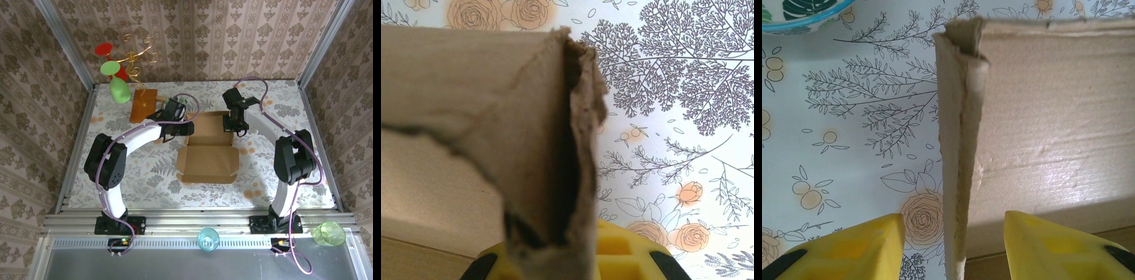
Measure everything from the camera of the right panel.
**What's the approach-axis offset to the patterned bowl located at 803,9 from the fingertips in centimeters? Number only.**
9.7

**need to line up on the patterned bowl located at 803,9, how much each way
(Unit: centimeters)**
9.7 left, 8.5 up

